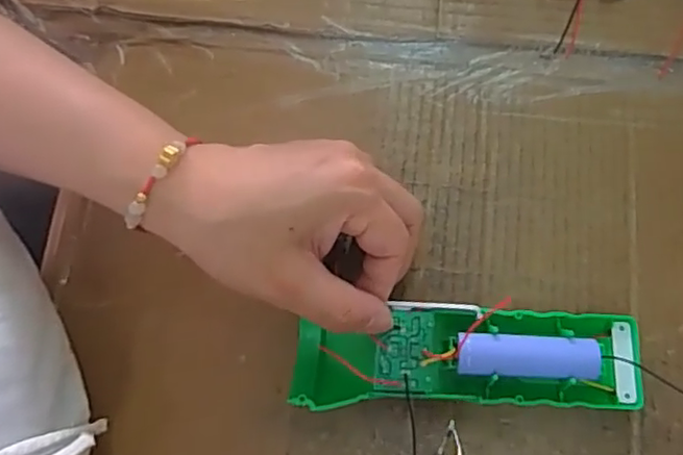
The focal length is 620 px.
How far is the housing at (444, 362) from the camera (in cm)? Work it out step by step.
Edges: (296, 355), (640, 357)
Real span ≈ 15.9 cm
Span in the image = √((640 − 296)² + (357 − 355)²) = 344 px
Depth = focal length × real span ÷ span in the image = 620 × 15.9 ÷ 344 = 28.7 cm
